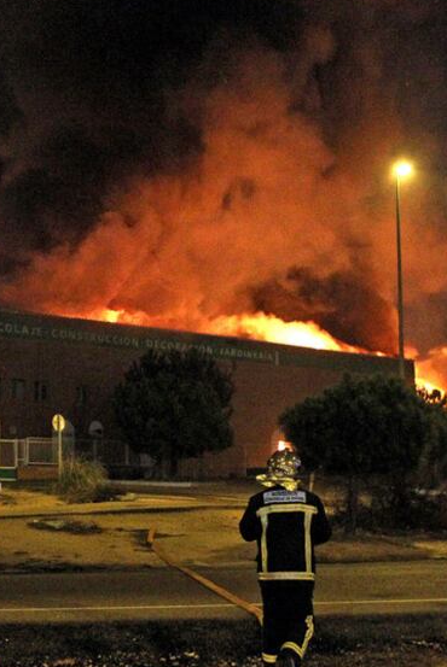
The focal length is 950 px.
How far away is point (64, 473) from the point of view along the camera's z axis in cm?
2649

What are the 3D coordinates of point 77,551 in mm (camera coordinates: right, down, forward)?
(-2306, 3464, 15076)

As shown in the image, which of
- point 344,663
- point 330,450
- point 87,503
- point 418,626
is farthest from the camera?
point 87,503

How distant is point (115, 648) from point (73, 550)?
7857 millimetres

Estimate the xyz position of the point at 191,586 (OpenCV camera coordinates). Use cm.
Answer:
(-38, 302, 1133)

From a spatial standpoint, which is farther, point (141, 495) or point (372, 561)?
point (141, 495)

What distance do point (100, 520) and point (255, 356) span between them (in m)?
38.9

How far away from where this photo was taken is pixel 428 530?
1849 centimetres

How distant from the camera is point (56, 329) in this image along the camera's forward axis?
49030 mm

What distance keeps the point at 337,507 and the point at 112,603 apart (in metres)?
9.17

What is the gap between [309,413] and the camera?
17.8 meters

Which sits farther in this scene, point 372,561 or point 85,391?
point 85,391

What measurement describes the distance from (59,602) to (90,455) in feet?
125

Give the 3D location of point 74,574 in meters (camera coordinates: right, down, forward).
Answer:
(-1.99, 3.22, 12.67)

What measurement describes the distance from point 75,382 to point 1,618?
41011 mm

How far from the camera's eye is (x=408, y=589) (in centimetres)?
1124

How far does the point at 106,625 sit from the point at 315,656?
2.05m

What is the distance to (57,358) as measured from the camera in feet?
160

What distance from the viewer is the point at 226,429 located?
45334 millimetres

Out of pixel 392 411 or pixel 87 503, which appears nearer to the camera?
pixel 392 411

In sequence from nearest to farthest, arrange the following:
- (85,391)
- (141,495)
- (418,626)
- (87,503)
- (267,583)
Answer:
1. (267,583)
2. (418,626)
3. (87,503)
4. (141,495)
5. (85,391)

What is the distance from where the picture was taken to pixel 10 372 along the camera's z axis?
4648 centimetres

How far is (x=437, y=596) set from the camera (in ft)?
34.8
